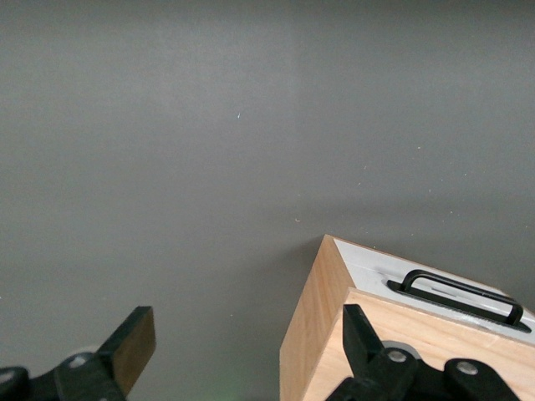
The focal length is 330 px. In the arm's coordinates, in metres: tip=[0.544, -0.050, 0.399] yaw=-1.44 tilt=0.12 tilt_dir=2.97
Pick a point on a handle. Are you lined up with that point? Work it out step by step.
Handle: pixel (513, 319)
Going straight down, the gripper lands at: (272, 192)
Error right in the picture ≈ 0.326 m
Error up in the picture ≈ -0.150 m
Picture right, in the arm's axes = (cos(yaw), sin(yaw)) = (cos(-1.44), sin(-1.44)) = (0.130, -0.991)
Picture up, in the arm's axes = (-sin(yaw), cos(yaw)) = (0.991, 0.130)
Move = error right × picture right + error up × picture up = 0.326 × (0.130, -0.991) + (-0.150) × (0.991, 0.130) = (-0.106, -0.343) m
New position = tip + move = (0.544, -0.050) + (-0.106, -0.343) = (0.438, -0.393) m
Distance to move = √((-0.106)² + (-0.343)²) = 0.359 m
Lined up (within 0.02 m)? 0.359 ≥ 0.02, so no
